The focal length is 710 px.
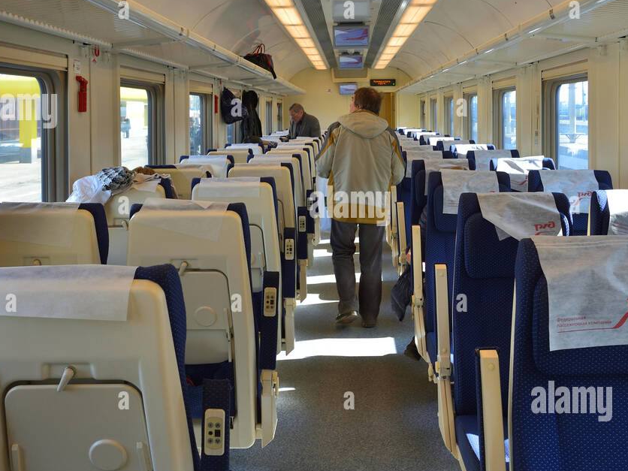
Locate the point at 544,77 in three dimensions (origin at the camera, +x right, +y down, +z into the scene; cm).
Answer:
(337, -230, 1019)

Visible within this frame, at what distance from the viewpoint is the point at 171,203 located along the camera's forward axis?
314 centimetres

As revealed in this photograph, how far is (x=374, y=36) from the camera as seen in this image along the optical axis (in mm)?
16422

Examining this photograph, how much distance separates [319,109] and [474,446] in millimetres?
25895

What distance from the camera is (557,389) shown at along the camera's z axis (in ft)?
6.58

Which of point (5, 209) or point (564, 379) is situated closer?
point (564, 379)

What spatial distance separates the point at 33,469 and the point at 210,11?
8.67 meters

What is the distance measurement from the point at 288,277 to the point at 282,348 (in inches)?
22.4

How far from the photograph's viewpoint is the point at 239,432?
10.6ft

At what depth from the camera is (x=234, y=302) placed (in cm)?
305

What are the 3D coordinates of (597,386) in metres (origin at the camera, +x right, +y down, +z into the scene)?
(0.83, 0.44, 2.02)

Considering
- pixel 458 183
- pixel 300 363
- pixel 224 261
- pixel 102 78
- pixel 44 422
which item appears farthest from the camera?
pixel 102 78

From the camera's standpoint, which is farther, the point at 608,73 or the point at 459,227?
the point at 608,73

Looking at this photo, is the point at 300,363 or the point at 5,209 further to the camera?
the point at 300,363

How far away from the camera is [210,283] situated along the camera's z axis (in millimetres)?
3025

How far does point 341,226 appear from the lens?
6239 mm

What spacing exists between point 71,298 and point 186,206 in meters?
1.49

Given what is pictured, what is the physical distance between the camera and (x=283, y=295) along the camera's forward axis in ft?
16.2

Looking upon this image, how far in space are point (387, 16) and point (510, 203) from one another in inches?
411

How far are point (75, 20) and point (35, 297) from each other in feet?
13.8

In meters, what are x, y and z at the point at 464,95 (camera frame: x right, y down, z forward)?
(3.93, -3.66, 18.32)

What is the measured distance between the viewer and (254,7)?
11.0m

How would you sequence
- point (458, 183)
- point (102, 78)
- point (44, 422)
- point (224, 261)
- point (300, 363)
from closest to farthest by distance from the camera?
point (44, 422)
point (224, 261)
point (458, 183)
point (300, 363)
point (102, 78)
